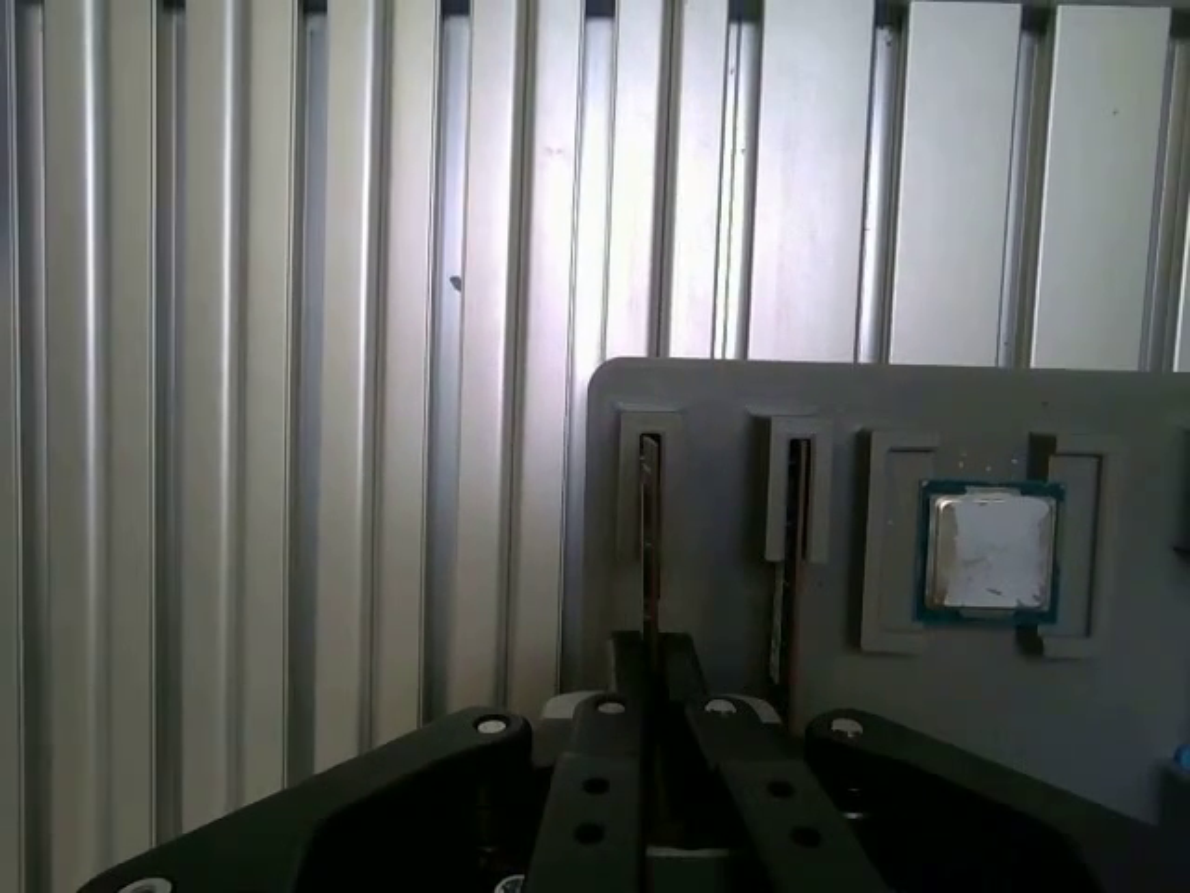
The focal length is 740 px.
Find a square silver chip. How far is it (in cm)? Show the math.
Location: (990, 549)
Edges: (986, 613), (995, 487)
Span in the image = √((995 - 986)² + (613 - 487)²) = 126 px
Physical span ≈ 3.2 cm
Depth = focal length × physical span / span in the image = 740 × 3.2 / 126 = 18.8 cm
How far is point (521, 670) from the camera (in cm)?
21.0
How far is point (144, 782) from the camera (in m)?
0.216
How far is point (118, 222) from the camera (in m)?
0.205
